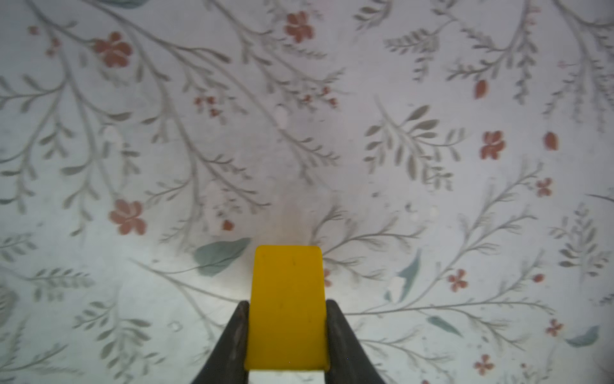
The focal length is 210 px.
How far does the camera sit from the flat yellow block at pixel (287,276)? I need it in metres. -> Around 0.089 m.
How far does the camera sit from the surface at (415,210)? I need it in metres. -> Around 0.127 m.
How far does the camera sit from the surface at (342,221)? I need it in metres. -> Around 0.124 m.
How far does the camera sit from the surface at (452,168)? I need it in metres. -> Around 0.127 m.
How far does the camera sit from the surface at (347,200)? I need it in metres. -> Around 0.123 m.
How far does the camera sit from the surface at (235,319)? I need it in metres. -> Around 0.081 m.
